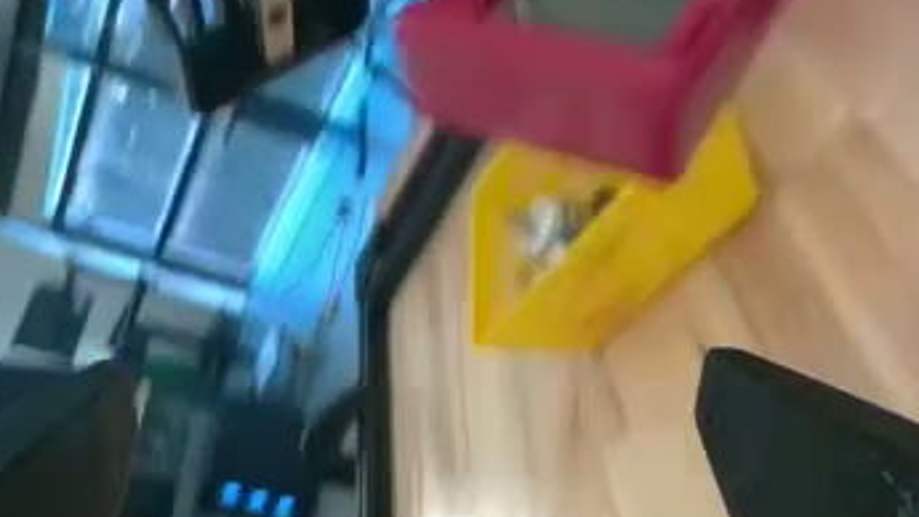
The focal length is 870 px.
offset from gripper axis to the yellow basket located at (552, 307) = Right: 8 centimeters and down: 11 centimeters
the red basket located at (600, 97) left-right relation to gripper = Right
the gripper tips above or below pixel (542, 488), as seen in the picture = Above
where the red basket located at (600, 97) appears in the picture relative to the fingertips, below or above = Above
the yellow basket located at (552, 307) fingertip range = 29 centimeters
